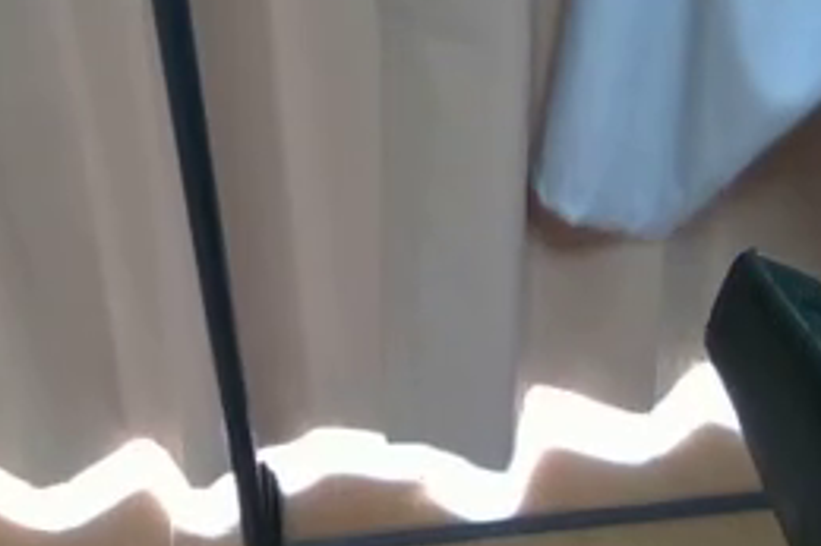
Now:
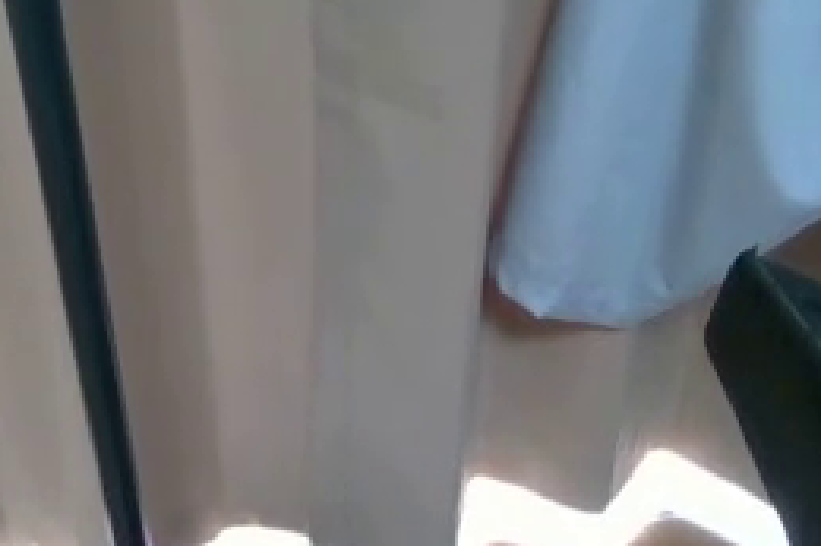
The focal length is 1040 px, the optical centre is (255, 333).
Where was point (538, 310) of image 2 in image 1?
[573, 218]
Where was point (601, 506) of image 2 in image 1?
[647, 407]
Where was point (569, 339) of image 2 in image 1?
[606, 253]
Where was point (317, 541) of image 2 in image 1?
[392, 438]
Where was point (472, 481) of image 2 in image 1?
[528, 388]
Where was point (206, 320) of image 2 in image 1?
[295, 235]
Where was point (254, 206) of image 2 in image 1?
[333, 131]
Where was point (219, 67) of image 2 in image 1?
[303, 13]
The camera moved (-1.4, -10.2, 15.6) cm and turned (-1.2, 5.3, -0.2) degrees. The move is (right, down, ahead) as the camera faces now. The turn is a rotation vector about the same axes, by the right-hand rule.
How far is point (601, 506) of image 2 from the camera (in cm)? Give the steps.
Same point in image 1: (647, 407)
Lens distortion: small
Corrected for the turn = (647, 407) rotated by (1.2, -5.3, 0.2) degrees = (540, 384)
Shift in y = 384 - 506 = -122 px
Pixels from centre = 384 - 333 = 51 px
Depth = (focal length * move down - pixels from centre * move ahead) / shift = (1040 * (-10.2) - 51 * 15.6) / (-122) = (-10608 - 795.6) / (-122) = -11403.6 / (-122) = 93.5 cm
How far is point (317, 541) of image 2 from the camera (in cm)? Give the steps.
Same point in image 1: (392, 438)
Lens distortion: small
Corrected for the turn = (392, 438) rotated by (1.2, -5.3, 0.2) degrees = (295, 416)
Shift in y = 416 - 541 = -125 px
Pixels from centre = 416 - 333 = 83 px
Depth = (focal length * move down - pixels from centre * move ahead) / shift = (1040 * (-10.2) - 83 * 15.6) / (-125) = (-10608 - 1294.8) / (-125) = -11902.8 / (-125) = 95.2 cm
